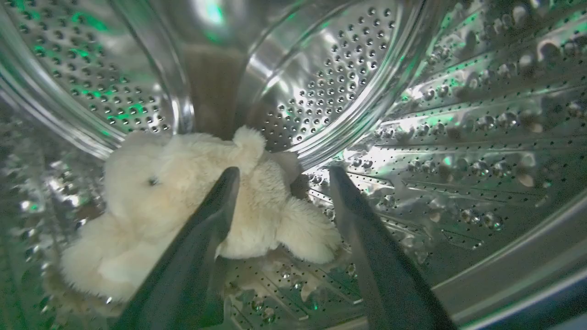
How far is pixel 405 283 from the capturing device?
0.179 ft

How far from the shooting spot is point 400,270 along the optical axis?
0.186ft
